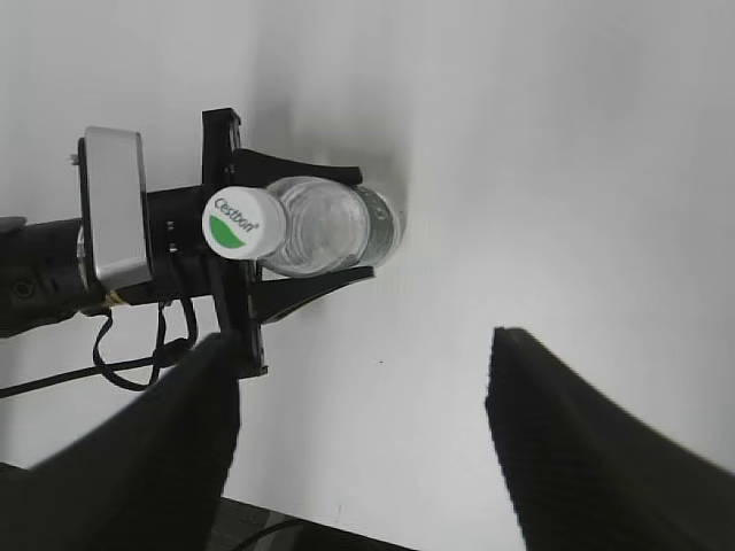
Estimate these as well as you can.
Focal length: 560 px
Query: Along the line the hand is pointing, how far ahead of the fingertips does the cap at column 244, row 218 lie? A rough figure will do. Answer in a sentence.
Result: The axial distance from the jaws to the cap at column 244, row 218 is 5 inches.
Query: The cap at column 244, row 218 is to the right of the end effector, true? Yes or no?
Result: No.
